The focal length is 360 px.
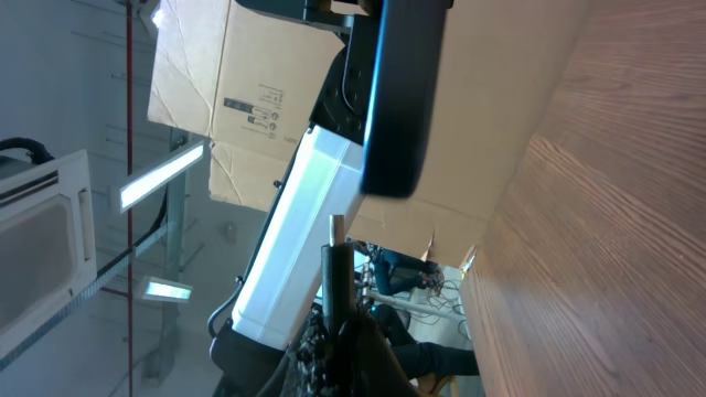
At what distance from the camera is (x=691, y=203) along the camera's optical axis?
13.89 inches

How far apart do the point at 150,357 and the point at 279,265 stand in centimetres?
553.0

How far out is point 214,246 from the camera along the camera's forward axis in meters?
4.451

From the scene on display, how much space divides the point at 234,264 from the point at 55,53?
2.753 metres

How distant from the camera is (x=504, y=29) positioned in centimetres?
68.3

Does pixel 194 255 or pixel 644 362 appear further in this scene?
pixel 194 255

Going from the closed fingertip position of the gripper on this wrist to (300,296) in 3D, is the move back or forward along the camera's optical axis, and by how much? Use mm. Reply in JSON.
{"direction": "forward", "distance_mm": 179}

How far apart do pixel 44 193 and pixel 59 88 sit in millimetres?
1174

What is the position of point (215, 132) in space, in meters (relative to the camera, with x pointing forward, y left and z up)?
(0.849, 0.319, 0.152)

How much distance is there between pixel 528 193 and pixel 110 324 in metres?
4.615

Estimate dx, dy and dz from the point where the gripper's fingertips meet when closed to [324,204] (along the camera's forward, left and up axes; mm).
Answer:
(152, 17, 30)

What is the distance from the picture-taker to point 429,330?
3.506 meters

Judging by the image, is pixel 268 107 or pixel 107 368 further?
pixel 107 368

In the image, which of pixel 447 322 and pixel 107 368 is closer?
pixel 447 322

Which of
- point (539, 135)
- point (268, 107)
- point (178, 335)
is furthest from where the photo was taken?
point (178, 335)

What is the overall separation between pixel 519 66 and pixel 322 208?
63.2 centimetres

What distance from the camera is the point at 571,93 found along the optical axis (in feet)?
2.054

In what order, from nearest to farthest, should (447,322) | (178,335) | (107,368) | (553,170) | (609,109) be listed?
(609,109)
(553,170)
(447,322)
(107,368)
(178,335)

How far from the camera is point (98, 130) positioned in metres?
3.132

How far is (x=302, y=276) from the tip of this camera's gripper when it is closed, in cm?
17.9

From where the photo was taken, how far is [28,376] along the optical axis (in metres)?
3.158

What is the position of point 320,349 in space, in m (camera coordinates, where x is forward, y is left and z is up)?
(0.069, 0.006, -0.029)

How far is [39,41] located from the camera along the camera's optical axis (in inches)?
98.15

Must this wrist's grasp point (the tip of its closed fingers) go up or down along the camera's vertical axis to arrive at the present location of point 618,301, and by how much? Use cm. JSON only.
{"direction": "down", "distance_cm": 8.4}

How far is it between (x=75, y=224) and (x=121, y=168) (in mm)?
1349

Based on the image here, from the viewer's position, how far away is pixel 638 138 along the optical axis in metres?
0.445

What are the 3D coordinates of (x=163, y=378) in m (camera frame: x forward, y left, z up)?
(4.764, 2.498, -2.444)
